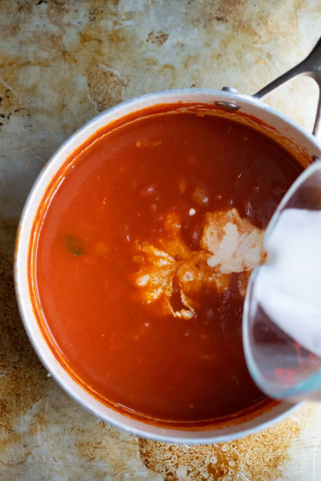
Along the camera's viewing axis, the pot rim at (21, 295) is 421 mm out.
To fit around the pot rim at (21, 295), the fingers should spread 210 mm.
